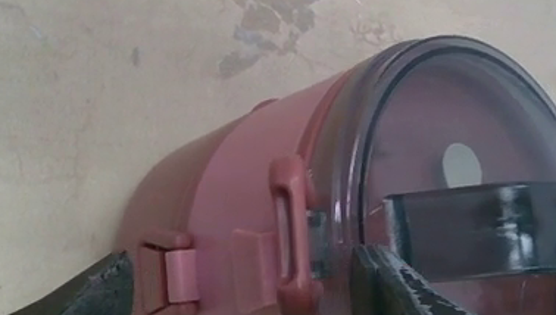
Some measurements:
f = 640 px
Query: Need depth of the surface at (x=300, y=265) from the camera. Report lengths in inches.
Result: 6.6
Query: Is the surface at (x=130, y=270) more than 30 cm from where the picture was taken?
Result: no
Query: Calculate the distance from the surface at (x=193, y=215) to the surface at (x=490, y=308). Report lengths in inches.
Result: 4.3
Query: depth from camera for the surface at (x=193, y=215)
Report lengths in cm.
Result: 23.5
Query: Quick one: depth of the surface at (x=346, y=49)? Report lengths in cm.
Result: 44.8
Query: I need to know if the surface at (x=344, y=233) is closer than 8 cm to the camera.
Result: no
